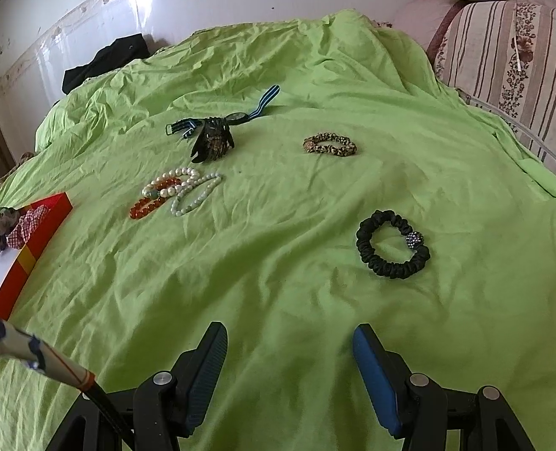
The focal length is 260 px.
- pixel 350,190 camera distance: 225 mm
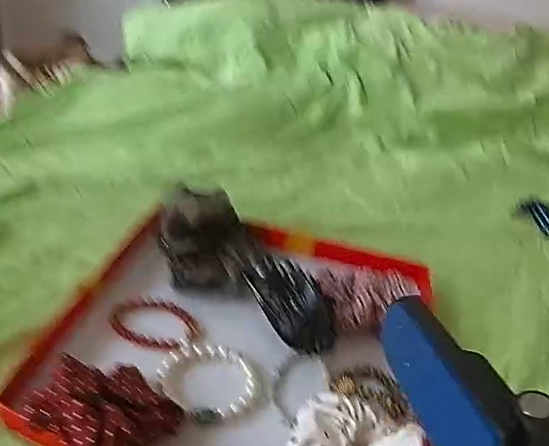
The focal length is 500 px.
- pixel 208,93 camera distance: 665 mm
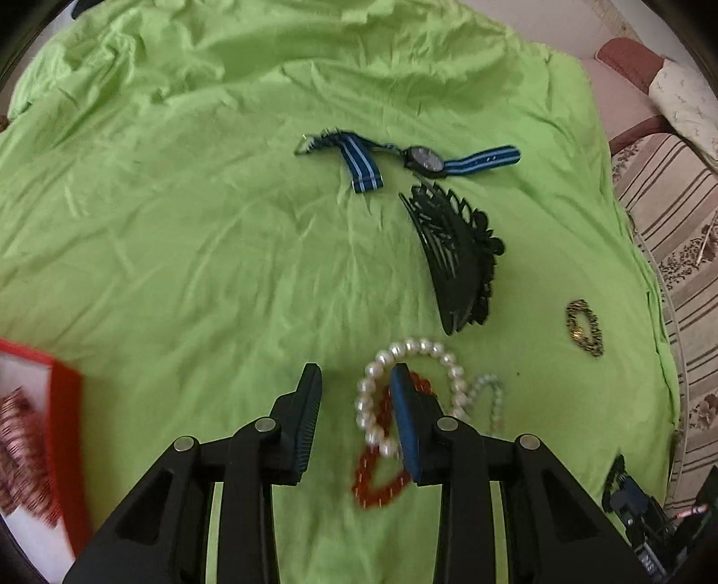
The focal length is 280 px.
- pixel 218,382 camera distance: 112 mm
